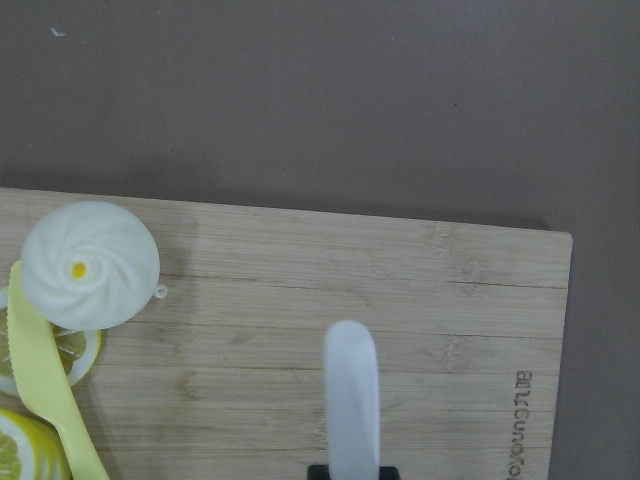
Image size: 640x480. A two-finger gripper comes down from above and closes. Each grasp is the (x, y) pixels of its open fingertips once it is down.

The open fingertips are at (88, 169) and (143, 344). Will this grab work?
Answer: Yes

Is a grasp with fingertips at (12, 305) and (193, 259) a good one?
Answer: Yes

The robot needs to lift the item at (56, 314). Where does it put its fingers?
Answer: [[71, 181], [129, 341]]

